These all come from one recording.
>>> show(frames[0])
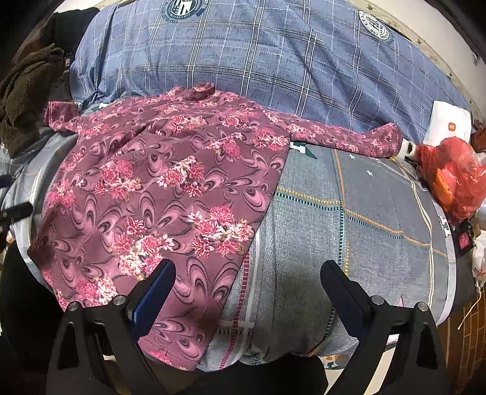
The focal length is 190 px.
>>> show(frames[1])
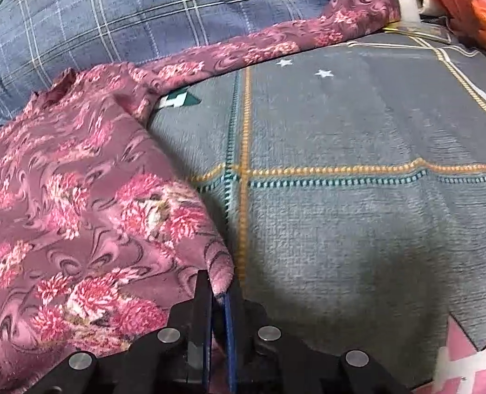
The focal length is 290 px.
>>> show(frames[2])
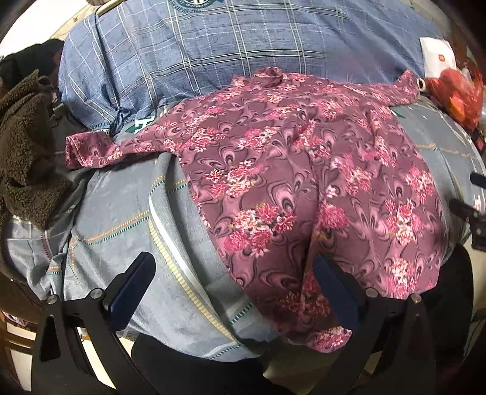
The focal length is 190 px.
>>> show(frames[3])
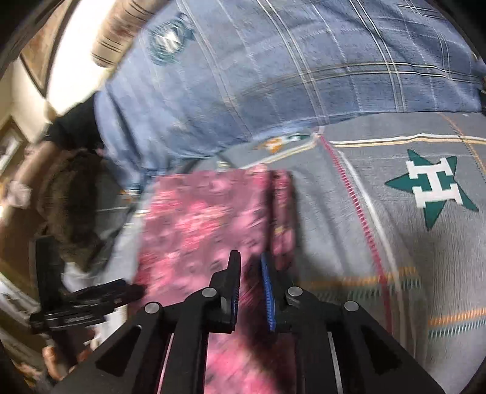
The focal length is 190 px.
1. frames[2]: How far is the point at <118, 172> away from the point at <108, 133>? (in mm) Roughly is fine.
Approximately 210 millimeters
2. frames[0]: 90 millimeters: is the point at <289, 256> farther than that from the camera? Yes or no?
Yes
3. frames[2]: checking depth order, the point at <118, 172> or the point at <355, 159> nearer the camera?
The point at <355, 159>
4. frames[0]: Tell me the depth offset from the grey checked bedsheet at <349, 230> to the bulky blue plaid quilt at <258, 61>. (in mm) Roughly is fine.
Approximately 171 millimeters
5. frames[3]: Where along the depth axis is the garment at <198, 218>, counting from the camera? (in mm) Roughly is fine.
Approximately 189 millimeters
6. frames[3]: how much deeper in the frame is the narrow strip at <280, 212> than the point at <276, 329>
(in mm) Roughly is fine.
Approximately 101 millimeters
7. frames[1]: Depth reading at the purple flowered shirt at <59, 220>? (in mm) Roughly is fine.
Approximately 187 millimeters
